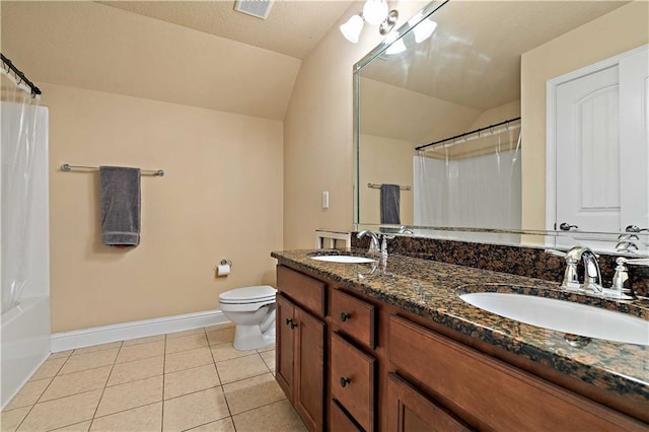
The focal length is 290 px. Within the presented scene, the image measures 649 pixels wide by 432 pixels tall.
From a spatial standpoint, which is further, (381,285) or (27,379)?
(27,379)

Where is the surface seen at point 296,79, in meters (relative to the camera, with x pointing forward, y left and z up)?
(2.62, 0.25, 1.21)

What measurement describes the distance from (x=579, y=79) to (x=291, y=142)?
87.7 inches

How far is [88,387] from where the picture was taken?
5.68 ft

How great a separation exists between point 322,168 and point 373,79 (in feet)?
2.37

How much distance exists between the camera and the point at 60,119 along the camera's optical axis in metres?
2.21

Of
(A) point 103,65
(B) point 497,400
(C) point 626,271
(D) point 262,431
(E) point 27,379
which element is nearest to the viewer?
(B) point 497,400

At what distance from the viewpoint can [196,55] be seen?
2.25 metres

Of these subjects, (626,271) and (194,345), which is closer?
(626,271)

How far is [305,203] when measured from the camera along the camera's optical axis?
8.25ft

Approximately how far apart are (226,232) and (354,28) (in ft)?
6.53

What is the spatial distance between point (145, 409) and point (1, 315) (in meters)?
1.01

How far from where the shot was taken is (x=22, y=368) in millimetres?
1779

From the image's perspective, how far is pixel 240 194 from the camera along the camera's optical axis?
2.86m

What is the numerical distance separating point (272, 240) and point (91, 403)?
5.77 ft

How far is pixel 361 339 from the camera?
0.90 meters

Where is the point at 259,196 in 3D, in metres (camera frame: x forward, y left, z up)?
(2.95, 0.65, 0.20)

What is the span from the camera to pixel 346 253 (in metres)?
1.69

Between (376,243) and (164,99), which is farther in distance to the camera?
(164,99)

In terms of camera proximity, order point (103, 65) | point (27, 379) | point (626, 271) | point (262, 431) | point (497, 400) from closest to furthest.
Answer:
point (497, 400)
point (626, 271)
point (262, 431)
point (27, 379)
point (103, 65)

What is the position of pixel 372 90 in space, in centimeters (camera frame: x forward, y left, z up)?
(177, -29, 75)

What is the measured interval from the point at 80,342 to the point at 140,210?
1.09m

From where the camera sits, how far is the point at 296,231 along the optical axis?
2.70m
